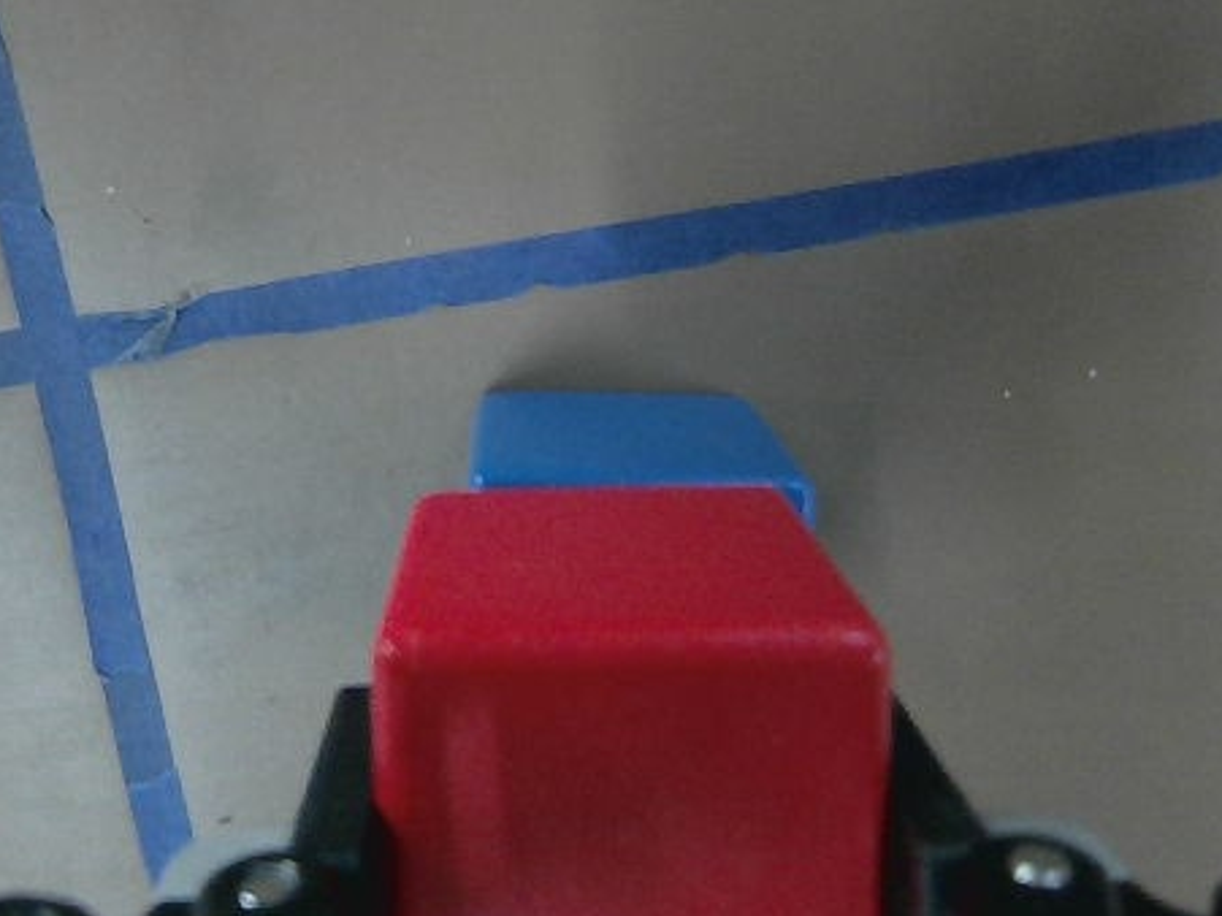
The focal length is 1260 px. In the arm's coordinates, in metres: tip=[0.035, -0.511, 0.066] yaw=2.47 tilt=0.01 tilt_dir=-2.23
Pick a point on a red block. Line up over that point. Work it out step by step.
Red block: pixel (624, 716)
Going straight down, the gripper lands at: (610, 749)
Error right in the picture ≈ -0.001 m
Error up in the picture ≈ 0.022 m
Picture right, in the arm's axes = (cos(yaw), sin(yaw)) = (cos(2.47), sin(2.47)) = (-0.783, 0.622)
Picture up, in the arm's axes = (-sin(yaw), cos(yaw)) = (-0.622, -0.783)
Move = error right * picture right + error up * picture up = -0.001 * (-0.783, 0.622) + 0.022 * (-0.622, -0.783) = (-0.013, -0.018) m
New position = tip + move = (0.035, -0.511) + (-0.013, -0.018) = (0.022, -0.529) m
Length of the move = sqrt((-0.013)^2 + (-0.018)^2) = 0.022 m
Lined up before moving (within 0.02 m)? 0.022 >= 0.02, so no
